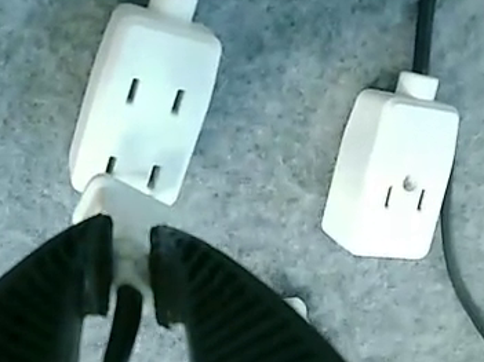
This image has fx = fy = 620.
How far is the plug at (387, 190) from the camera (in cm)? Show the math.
Real size ≈ 5.7 cm
Edge pixels: (371, 256), (416, 74)
Size in pixels = sqrt((416 - 371)^2 + (256 - 74)^2) = 187 px
Depth = focal length * real size / size in pixels = 620 * 5.7 / 187 = 18.9 cm
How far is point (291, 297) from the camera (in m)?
0.222
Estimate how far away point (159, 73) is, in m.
0.153
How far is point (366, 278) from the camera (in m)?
0.232
